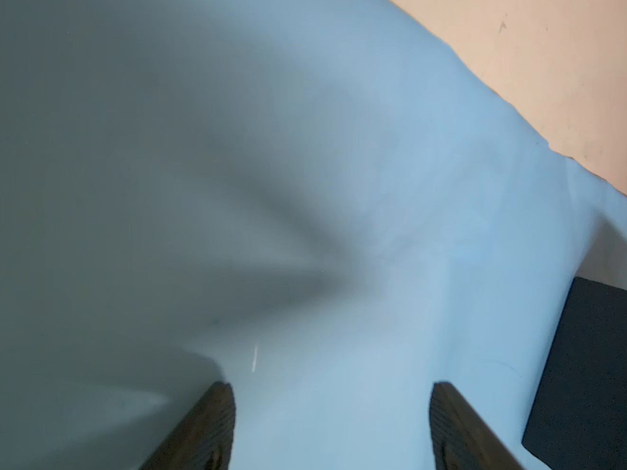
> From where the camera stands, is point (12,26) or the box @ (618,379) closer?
Point (12,26).
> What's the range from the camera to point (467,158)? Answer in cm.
About 13 centimetres from the camera.
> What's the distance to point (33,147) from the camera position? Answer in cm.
7 centimetres.
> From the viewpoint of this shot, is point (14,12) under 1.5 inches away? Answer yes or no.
No
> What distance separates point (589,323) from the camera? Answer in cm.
Maybe 21 centimetres.
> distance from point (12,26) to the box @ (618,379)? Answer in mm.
I get 304 millimetres.
